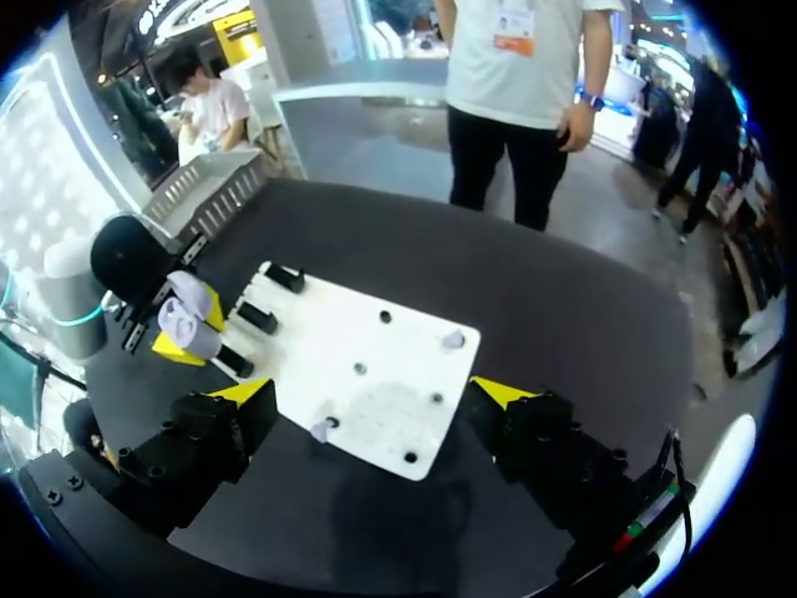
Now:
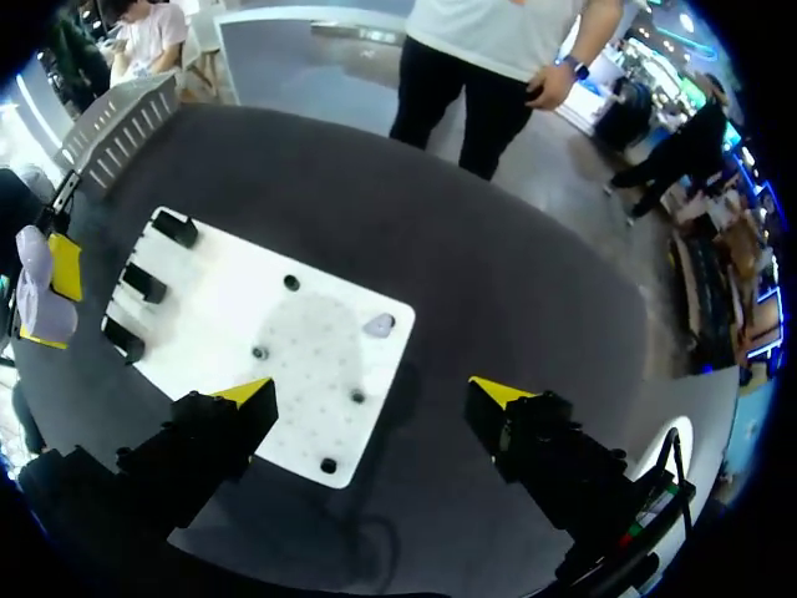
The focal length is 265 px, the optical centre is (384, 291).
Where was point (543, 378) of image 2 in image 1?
[591, 382]
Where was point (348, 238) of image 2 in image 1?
[425, 283]
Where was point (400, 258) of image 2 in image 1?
[466, 295]
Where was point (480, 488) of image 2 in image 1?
hidden
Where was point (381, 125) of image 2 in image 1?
[440, 191]
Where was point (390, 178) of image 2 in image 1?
[453, 236]
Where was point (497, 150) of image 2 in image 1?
[545, 200]
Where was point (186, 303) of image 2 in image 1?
[295, 333]
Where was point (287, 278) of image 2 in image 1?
[382, 313]
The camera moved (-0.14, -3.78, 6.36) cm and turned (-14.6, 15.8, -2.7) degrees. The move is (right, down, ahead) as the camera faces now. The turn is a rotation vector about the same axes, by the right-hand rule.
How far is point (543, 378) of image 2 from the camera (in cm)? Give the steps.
Match in image 1: (591, 382)
Lens distortion: too large to triangulate
Estimated depth ≈ 20.4 cm
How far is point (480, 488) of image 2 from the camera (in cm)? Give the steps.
Match in image 1: hidden, so can't triangulate
Estimated depth ≈ 17.1 cm
